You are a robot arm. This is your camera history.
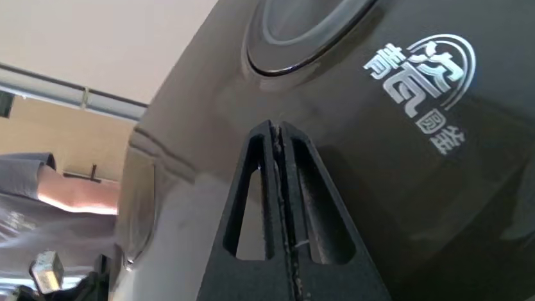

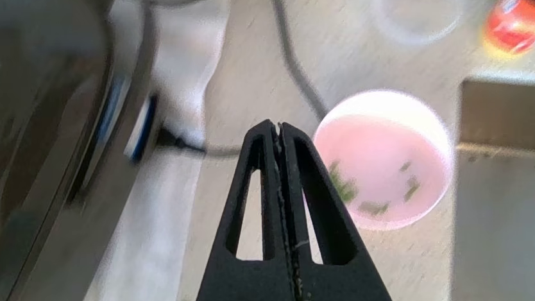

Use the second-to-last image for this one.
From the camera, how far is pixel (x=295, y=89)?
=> ~158 millimetres
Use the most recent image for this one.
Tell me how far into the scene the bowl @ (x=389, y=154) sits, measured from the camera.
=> ~397 millimetres
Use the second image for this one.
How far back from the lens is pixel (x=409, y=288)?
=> ~381 millimetres
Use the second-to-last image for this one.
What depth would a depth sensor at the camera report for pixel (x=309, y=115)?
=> ~146 millimetres
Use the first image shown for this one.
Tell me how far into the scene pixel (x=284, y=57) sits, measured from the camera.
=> ~167 millimetres
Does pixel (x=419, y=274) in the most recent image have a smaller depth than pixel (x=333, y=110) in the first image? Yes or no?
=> No
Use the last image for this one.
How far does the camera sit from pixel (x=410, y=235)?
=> ~390 millimetres
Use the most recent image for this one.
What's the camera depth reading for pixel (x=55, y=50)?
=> ~247 millimetres
